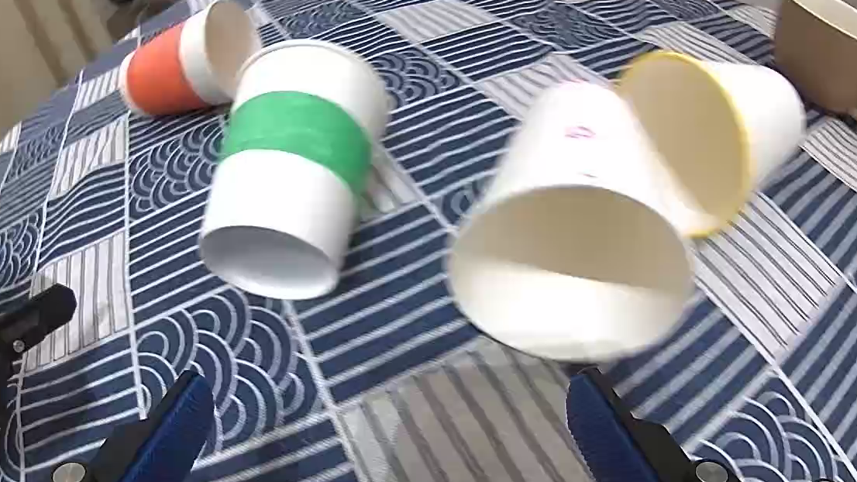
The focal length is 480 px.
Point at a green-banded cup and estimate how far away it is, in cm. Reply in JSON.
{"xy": [293, 173], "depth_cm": 16.3}
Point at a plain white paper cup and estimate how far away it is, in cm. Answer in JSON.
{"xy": [572, 235], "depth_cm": 14.1}
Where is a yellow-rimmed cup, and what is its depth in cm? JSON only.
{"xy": [719, 134], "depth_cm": 14.1}
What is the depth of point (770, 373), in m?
0.129
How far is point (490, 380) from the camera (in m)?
0.155
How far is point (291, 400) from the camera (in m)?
0.163
